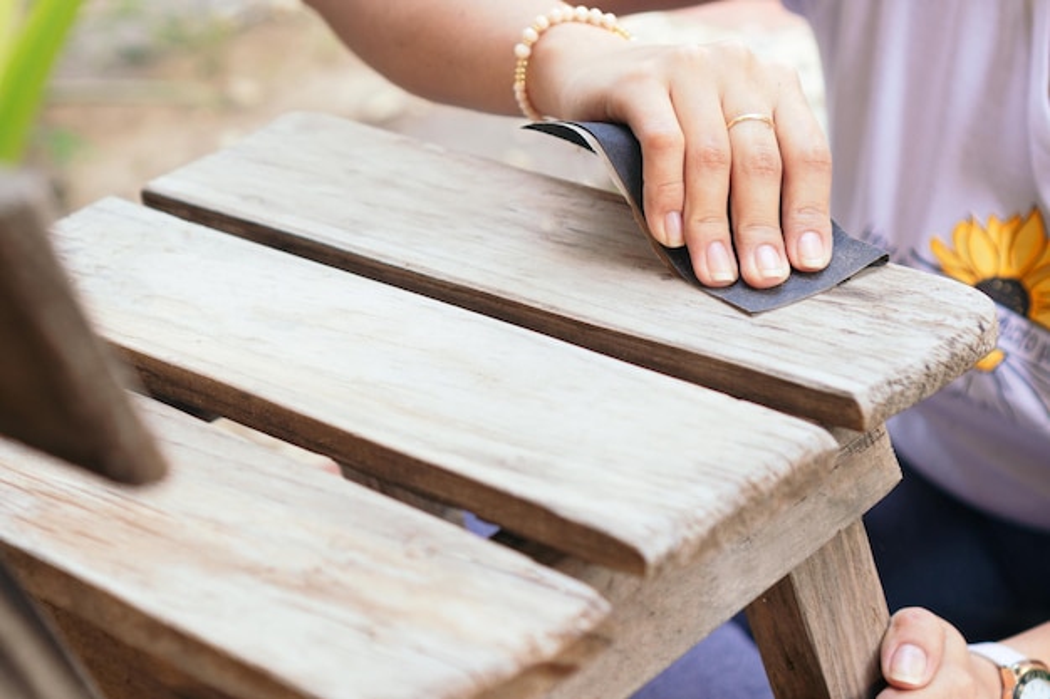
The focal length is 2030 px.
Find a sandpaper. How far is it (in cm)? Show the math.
Position in the image: (678, 258)
Edges: (530, 124), (826, 289)
Size in pixels = √((826 − 530)² + (289 − 124)²) = 339 px
Actual size ≈ 14.7 cm
Distance = focal length × actual size ÷ size in pixels = 2030 × 14.7 ÷ 339 = 88.0 cm
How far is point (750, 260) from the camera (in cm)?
86.8
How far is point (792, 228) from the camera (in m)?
0.880
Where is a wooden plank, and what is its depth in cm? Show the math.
Position in the image: (572, 269)
Edges: (156, 181), (955, 376)
Size in pixels = √((955 − 156)² + (376 − 181)²) = 822 px
Actual size ≈ 36.2 cm
Distance = focal length × actual size ÷ size in pixels = 2030 × 36.2 ÷ 822 = 89.4 cm
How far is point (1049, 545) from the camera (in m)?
1.103
